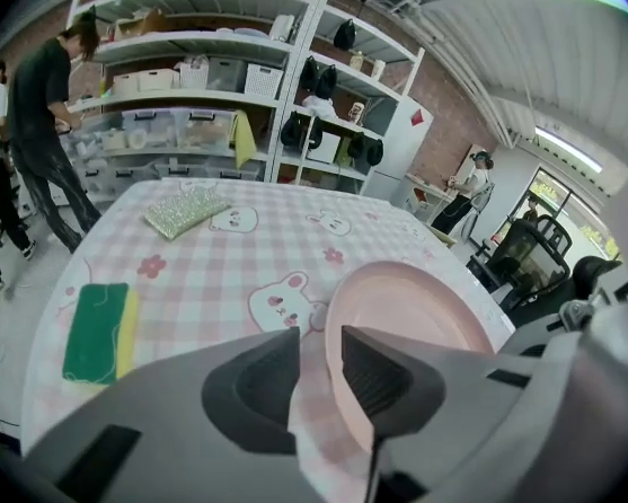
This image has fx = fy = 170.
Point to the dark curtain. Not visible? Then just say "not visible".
not visible
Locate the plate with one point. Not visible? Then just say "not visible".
(407, 316)
